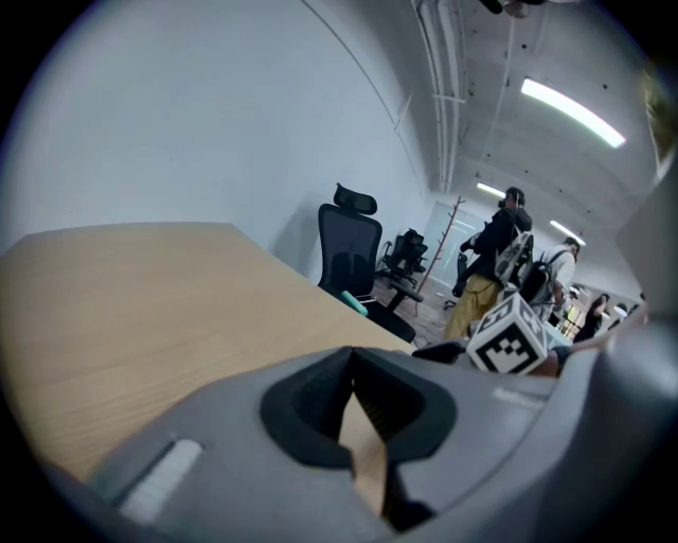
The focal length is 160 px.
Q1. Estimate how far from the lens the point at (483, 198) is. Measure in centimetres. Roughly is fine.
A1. 318

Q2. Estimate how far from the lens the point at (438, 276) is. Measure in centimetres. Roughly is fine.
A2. 393

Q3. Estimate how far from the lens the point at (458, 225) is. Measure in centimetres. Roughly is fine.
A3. 359

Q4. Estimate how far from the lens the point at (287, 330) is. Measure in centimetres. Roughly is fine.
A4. 27

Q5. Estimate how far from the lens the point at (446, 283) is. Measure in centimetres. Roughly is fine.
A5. 382

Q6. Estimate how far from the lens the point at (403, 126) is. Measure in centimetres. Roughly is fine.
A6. 150

